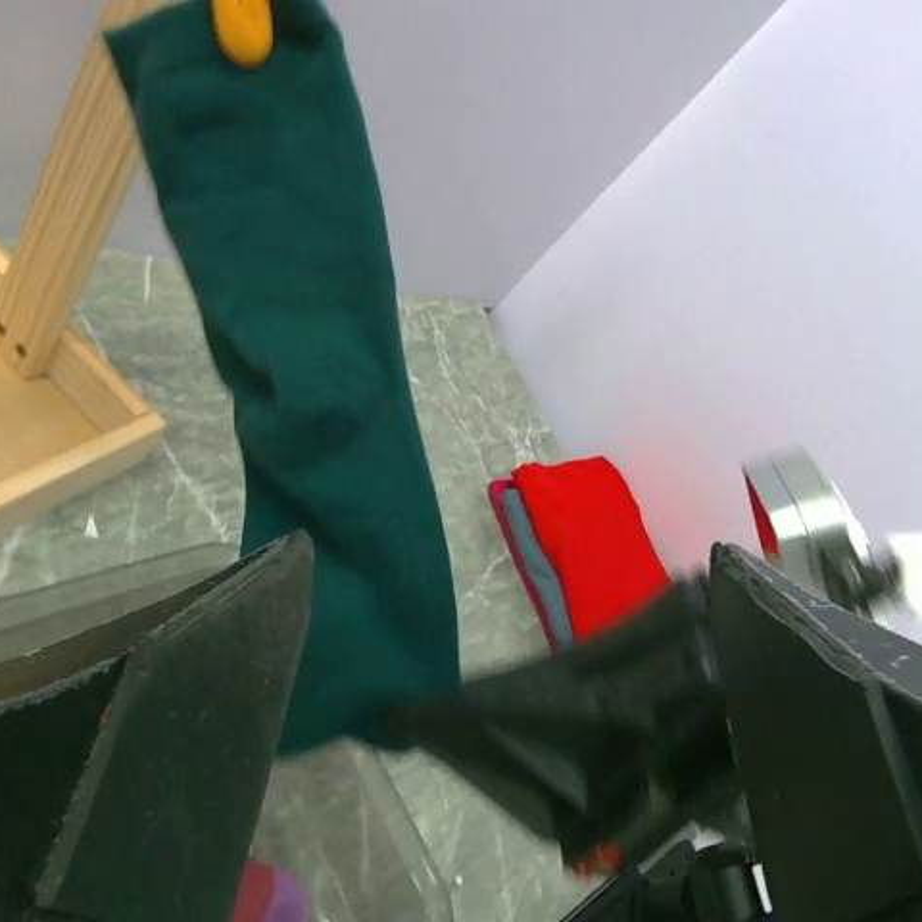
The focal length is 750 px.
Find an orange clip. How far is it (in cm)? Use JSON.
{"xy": [241, 43], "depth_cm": 19.4}
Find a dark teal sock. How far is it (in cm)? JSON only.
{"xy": [258, 154], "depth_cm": 20.8}
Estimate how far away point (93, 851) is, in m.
0.078
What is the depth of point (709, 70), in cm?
88.1
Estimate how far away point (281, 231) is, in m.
0.214
